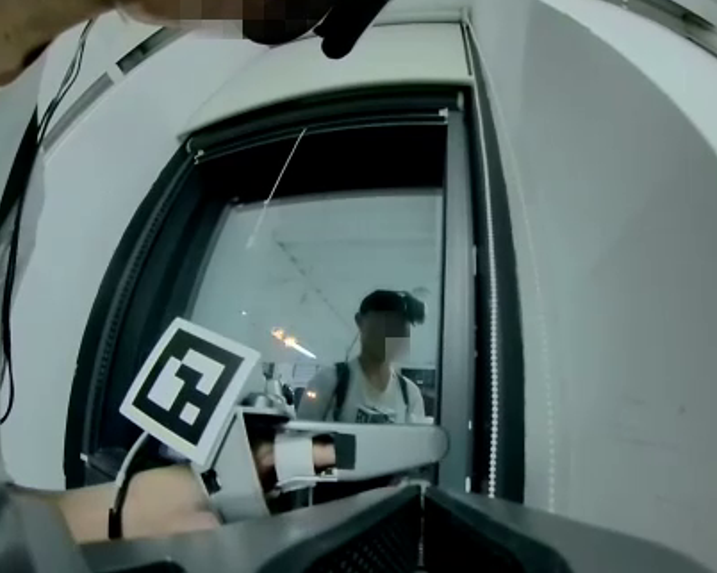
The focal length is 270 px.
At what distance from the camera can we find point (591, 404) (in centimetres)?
9.6

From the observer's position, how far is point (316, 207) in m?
0.731

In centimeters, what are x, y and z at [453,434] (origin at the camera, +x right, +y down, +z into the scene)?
(9.5, 15.2, 23.6)

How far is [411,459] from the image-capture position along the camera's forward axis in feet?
0.449

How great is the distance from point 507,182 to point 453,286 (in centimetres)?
16.4

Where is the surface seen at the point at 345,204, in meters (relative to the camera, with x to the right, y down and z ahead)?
(-0.037, -0.209, 0.711)

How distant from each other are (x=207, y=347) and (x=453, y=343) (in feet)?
0.782

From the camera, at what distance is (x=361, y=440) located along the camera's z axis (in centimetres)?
13.6

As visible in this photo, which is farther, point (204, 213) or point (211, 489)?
point (204, 213)

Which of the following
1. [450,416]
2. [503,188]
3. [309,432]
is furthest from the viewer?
[503,188]

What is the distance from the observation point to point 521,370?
0.701 feet

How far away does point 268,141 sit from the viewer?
62.7cm

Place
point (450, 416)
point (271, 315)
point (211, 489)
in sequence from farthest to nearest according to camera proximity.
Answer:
point (271, 315) → point (450, 416) → point (211, 489)

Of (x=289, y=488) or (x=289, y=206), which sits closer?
(x=289, y=488)

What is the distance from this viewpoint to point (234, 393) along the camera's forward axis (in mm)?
126

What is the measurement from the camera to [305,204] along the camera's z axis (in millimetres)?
748

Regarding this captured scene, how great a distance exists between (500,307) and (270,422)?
0.764 feet

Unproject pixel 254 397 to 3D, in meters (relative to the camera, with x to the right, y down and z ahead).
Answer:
(-0.057, 0.055, 0.134)

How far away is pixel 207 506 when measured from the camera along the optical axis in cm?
10.1

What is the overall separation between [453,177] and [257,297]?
0.492m

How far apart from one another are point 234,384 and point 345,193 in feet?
2.165

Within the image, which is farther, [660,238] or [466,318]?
[466,318]

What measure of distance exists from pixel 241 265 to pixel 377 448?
2.208 feet
